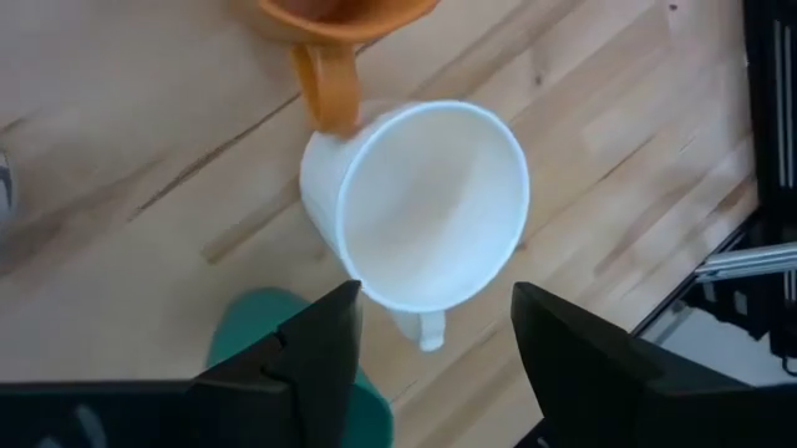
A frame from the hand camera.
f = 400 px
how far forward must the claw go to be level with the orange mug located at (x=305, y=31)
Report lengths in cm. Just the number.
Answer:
3.1
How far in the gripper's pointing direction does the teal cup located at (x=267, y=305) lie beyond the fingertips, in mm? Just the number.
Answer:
90
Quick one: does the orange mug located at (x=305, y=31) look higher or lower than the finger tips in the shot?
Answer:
higher
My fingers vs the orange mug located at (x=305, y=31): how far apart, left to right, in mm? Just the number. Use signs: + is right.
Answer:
-38
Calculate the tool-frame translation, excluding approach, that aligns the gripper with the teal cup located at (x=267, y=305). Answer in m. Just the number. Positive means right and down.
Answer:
[-0.082, 0.056]
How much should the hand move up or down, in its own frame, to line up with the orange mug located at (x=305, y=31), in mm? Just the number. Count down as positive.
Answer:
-69
